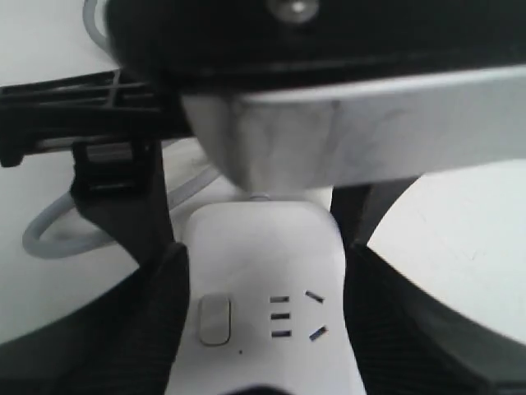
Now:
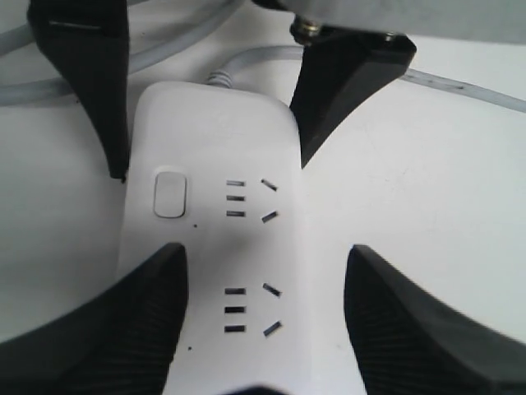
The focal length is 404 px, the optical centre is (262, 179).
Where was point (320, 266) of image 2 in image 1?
hidden
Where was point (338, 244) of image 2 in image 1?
hidden
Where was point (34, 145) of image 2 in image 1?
[100, 283]
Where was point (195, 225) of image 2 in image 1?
[240, 352]
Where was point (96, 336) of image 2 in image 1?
on the gripper
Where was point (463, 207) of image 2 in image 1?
out of view
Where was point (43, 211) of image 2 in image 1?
hidden
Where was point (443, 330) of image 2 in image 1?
on the gripper
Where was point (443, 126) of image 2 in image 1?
[509, 197]
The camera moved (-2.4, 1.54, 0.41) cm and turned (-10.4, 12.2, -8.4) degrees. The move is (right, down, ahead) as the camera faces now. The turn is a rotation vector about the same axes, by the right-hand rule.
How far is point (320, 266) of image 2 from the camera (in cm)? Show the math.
Same point in image 1: hidden, so can't triangulate
Depth ≈ 19.9 cm
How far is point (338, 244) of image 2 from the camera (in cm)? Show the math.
Same point in image 1: hidden, so can't triangulate
Depth ≈ 20.7 cm
